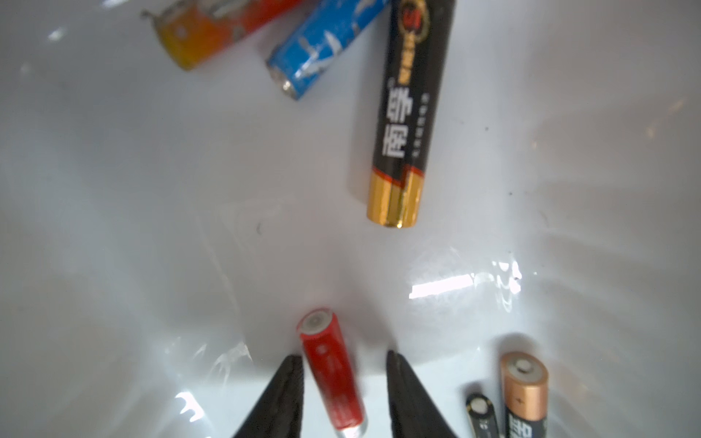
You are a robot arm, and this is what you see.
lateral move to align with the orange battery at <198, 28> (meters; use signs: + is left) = 0.03
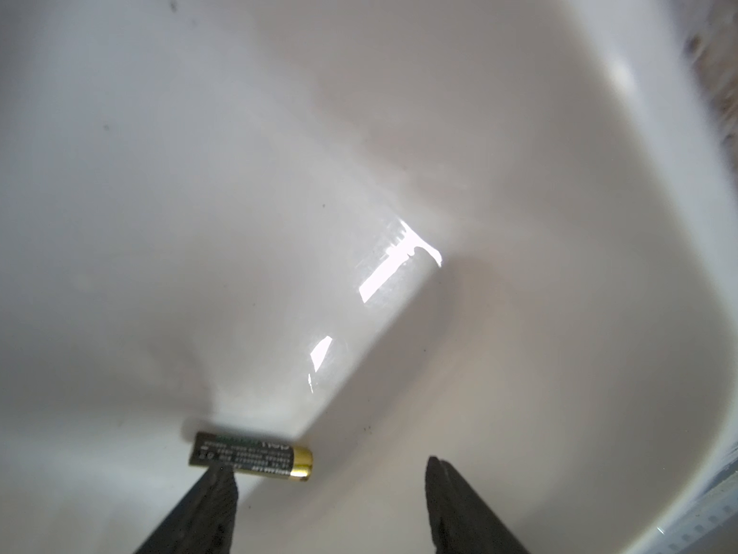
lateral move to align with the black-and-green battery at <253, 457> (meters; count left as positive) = 0.03
